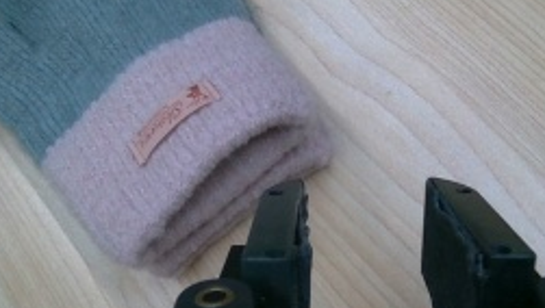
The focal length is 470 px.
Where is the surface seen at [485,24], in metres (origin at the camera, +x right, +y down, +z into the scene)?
(0.089, -0.054, 0.192)

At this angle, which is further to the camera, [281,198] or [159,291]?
[159,291]

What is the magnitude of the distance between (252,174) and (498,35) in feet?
0.39

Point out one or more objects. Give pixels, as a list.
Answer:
- glove (116, 63)

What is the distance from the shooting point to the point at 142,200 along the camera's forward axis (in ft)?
0.47

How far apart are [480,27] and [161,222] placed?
149mm

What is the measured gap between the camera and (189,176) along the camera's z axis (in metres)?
0.14

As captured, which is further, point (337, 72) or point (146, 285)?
point (337, 72)

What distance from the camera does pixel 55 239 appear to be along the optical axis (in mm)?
180

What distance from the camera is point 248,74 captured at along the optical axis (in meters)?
0.15

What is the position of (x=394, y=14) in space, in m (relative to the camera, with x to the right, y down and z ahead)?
(0.052, -0.059, 0.198)

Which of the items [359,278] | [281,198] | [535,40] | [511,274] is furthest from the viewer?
[535,40]

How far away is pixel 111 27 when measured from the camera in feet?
0.65

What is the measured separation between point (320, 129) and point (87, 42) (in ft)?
0.32

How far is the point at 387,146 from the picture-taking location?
0.18m

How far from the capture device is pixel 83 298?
0.17 meters

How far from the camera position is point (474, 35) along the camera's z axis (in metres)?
0.19

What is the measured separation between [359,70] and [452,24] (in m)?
0.04
